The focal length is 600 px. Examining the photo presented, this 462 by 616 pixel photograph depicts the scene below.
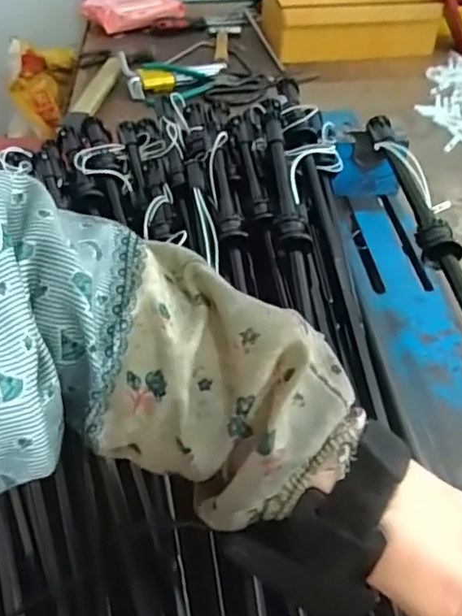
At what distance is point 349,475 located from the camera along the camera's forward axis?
235 mm

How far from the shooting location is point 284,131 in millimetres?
516

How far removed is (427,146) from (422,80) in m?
0.216

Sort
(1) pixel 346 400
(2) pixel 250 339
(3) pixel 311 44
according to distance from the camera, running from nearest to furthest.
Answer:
(2) pixel 250 339 < (1) pixel 346 400 < (3) pixel 311 44

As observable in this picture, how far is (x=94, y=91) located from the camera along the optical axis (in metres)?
0.955

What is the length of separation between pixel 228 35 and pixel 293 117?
0.631m

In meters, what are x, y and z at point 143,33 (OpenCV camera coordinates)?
(-0.164, -0.514, 1.062)

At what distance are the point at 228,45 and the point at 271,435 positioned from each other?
3.208 feet

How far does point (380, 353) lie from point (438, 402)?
51mm

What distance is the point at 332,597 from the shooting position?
284 mm

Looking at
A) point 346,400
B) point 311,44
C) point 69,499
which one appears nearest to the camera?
point 346,400

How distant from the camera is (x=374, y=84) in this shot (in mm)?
949

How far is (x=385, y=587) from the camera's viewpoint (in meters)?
0.238

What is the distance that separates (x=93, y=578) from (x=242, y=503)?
0.166 m

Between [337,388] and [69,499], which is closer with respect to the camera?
[337,388]

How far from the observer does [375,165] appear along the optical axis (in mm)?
555

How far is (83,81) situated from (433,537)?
39.12 inches

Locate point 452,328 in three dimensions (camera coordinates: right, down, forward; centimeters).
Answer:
(16.7, 1.4, 45.6)

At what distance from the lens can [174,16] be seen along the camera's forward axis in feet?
3.551

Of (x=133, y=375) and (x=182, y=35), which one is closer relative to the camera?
(x=133, y=375)

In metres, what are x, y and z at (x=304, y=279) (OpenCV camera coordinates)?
(0.055, -0.023, 0.448)

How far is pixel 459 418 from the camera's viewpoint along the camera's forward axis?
40.1cm

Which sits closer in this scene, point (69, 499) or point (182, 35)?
point (69, 499)
